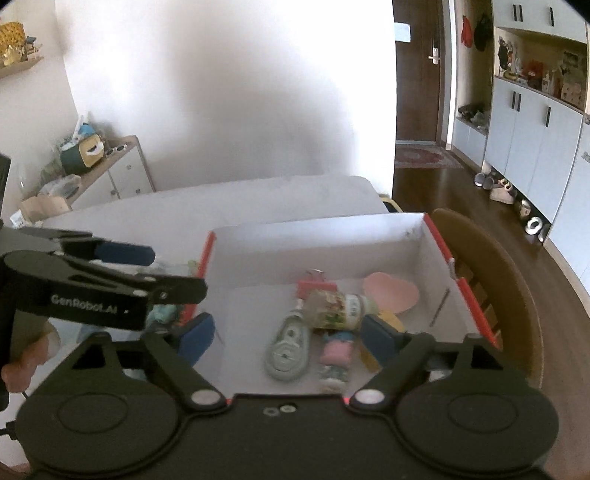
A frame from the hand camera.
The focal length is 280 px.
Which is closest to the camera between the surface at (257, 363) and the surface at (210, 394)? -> the surface at (210, 394)
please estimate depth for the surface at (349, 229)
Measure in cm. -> approximately 33.7cm
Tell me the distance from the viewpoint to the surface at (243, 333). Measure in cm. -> approximately 33.0cm
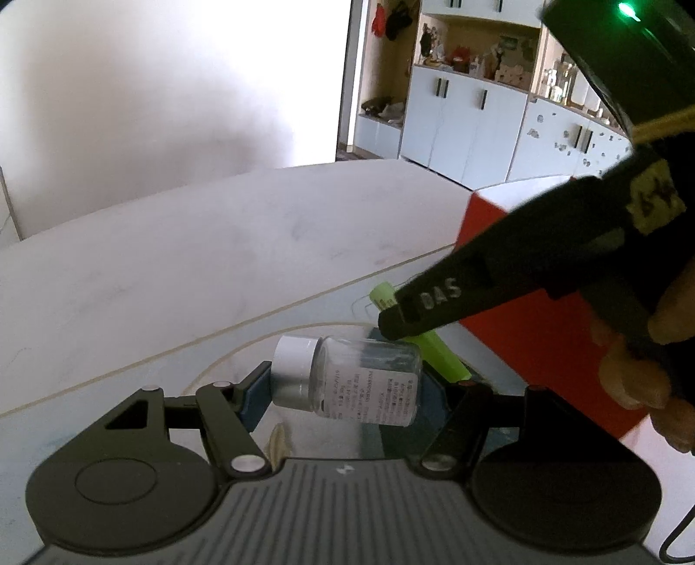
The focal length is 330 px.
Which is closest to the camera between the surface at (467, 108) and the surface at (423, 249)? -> the surface at (423, 249)
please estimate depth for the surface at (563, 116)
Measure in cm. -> approximately 131.8cm
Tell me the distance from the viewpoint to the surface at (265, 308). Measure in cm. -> approximately 25.4cm
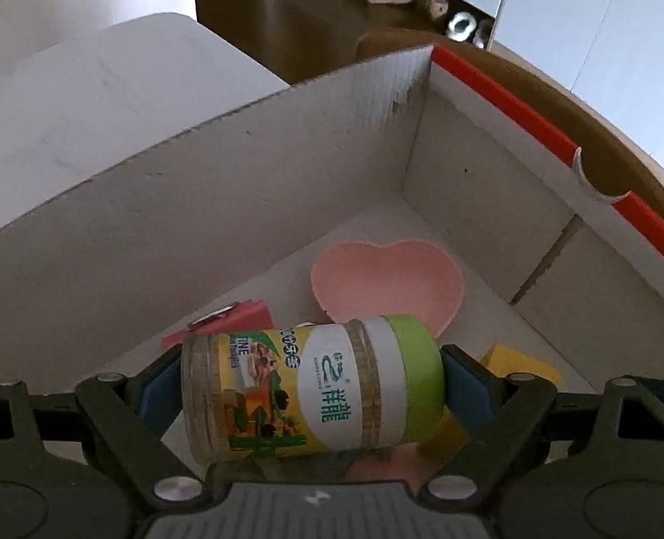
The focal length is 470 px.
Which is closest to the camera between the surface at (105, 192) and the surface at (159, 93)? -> the surface at (105, 192)
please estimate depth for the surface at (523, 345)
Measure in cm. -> approximately 23.3cm
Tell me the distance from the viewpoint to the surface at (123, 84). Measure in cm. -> approximately 33.1cm
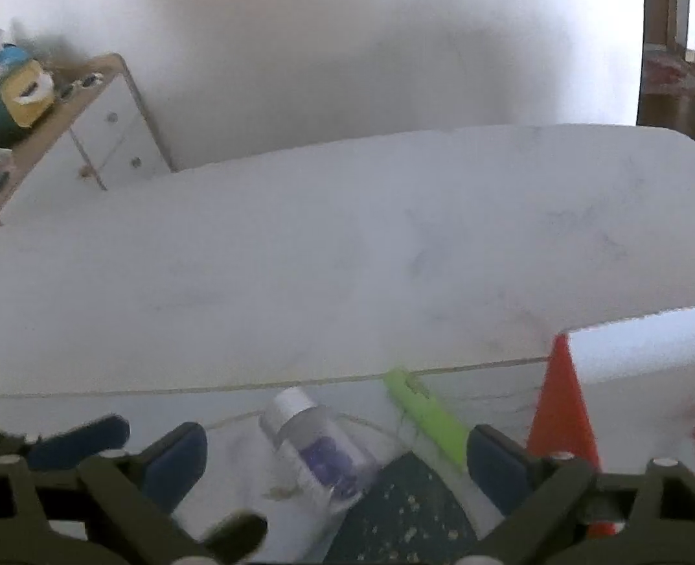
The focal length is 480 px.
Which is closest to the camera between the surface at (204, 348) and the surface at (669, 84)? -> the surface at (204, 348)
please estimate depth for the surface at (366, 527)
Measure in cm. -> approximately 23.4cm
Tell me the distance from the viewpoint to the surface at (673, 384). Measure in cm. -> approximately 19.9cm
